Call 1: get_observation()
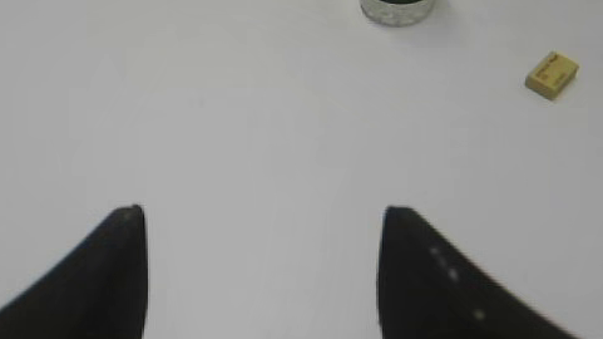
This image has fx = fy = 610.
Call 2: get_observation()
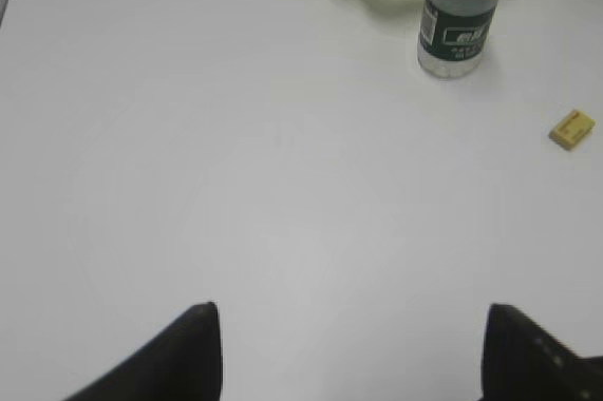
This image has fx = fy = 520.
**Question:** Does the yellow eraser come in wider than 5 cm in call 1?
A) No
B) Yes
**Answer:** A) No

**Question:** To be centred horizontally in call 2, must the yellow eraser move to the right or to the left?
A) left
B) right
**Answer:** A) left

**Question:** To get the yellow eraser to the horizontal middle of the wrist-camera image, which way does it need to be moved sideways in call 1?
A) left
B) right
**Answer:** A) left

